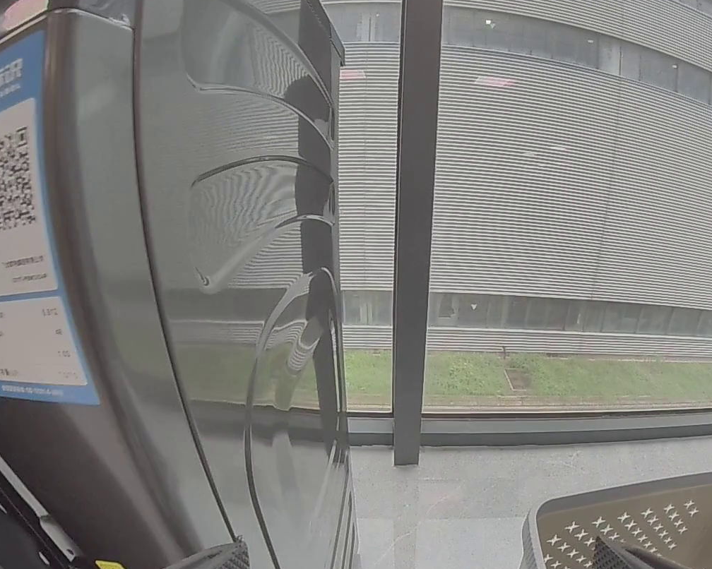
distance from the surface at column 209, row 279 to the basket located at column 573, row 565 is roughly 544mm
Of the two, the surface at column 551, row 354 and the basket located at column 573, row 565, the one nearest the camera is the basket located at column 573, row 565.
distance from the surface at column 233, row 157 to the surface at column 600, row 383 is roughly 1106mm
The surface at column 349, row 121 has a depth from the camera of 781mm.
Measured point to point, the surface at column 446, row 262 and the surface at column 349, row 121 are 386mm apart.
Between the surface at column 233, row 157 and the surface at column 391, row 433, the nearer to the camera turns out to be the surface at column 233, row 157.
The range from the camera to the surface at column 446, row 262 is 871mm.
